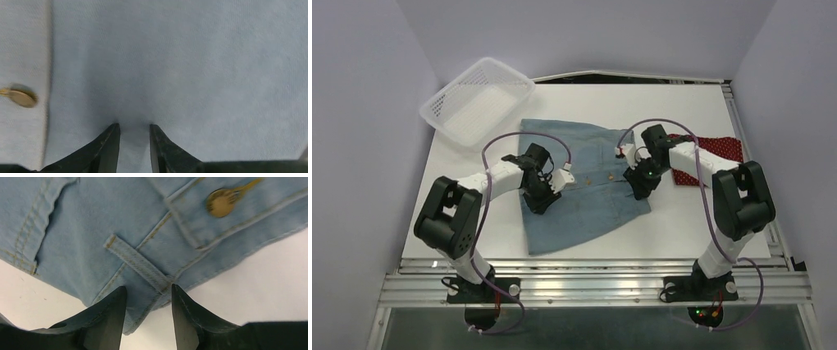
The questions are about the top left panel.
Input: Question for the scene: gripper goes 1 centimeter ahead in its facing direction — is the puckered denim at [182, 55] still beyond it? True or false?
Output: True.
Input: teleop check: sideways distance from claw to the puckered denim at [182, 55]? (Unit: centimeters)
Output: Right: 3.1 centimeters.
